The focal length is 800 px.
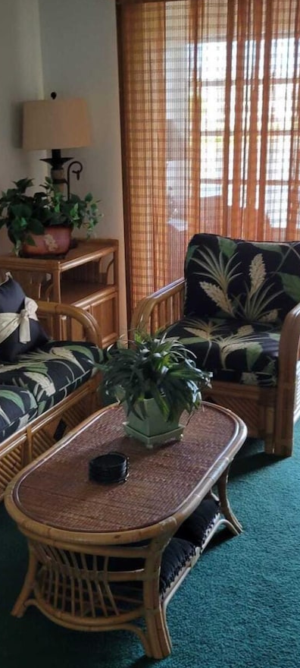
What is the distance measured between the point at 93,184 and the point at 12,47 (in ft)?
2.79

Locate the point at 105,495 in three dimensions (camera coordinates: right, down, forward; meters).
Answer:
(-0.12, 0.45, 2.22)

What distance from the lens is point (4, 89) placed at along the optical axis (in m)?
4.24

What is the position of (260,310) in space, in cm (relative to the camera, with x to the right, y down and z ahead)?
(53, -11, 385)

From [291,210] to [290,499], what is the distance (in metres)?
1.63

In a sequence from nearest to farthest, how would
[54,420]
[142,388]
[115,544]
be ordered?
[115,544] < [142,388] < [54,420]

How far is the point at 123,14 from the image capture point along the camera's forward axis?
419 centimetres

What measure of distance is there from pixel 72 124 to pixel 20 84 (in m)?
0.46

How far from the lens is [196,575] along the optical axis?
2.56 meters

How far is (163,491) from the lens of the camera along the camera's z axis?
2230mm

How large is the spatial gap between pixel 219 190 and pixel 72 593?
257cm

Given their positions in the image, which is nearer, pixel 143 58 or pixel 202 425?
pixel 202 425

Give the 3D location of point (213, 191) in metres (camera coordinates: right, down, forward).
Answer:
(0.33, -0.75, 4.22)

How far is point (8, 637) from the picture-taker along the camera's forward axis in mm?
2247

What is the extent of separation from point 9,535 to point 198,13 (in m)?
2.71

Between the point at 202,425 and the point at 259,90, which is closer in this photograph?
the point at 202,425

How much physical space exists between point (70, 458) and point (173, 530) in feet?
1.65

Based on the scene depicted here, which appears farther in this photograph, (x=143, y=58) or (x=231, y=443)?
(x=143, y=58)

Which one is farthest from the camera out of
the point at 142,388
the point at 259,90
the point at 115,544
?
the point at 259,90

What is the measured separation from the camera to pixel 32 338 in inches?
136

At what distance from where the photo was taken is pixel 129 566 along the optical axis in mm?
2227

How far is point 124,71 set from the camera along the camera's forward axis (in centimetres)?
425

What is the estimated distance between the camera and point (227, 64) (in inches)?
158
